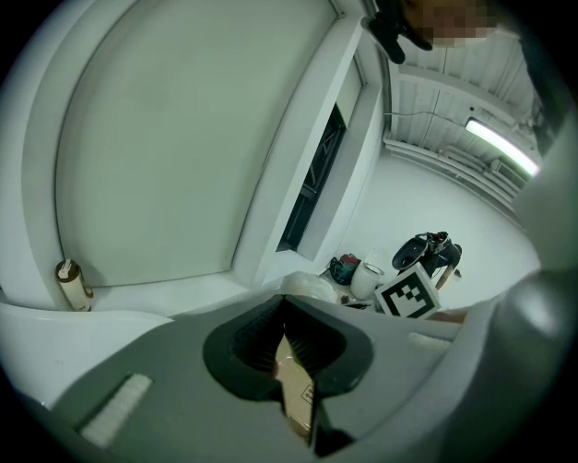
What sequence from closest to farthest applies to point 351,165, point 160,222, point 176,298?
1. point 160,222
2. point 176,298
3. point 351,165

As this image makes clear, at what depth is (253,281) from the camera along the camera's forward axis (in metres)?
0.721

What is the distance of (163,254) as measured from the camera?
44.9cm

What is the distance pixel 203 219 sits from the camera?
1.766 ft

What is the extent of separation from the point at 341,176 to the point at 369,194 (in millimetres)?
1420

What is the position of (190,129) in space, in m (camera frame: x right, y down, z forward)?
(-0.331, -0.344, 0.344)

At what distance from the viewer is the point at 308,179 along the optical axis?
137.9 centimetres

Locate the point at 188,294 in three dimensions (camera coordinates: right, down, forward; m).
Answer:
(-0.450, 0.287, 0.514)

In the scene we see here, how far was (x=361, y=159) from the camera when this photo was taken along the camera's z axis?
1.256 m

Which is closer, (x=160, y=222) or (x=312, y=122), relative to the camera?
(x=160, y=222)

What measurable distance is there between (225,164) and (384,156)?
283.5 cm

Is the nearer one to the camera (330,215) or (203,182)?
(203,182)

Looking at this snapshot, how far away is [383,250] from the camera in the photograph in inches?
80.98

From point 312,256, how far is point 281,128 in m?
1.185

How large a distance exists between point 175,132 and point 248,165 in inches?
13.04

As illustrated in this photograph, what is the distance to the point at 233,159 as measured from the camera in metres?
0.523

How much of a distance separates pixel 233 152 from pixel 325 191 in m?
1.028

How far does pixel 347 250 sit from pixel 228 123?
2.609 meters

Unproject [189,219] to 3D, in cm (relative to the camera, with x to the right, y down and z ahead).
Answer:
(-40.2, -4.6, 49.1)

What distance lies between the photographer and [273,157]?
63.1cm

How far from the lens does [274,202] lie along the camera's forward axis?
0.634 metres

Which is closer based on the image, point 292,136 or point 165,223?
point 165,223

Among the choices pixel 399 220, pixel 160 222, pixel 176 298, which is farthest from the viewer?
pixel 399 220
